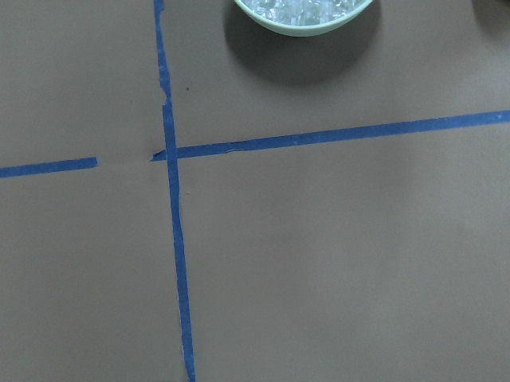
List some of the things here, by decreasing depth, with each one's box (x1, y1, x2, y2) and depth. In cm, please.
1. blue tape strip: [0, 158, 98, 178], 34.7 cm
2. blue tape strip: [154, 0, 195, 382], 33.8 cm
3. blue tape strip: [152, 111, 510, 162], 32.7 cm
4. light green bowl: [234, 0, 372, 37], 27.6 cm

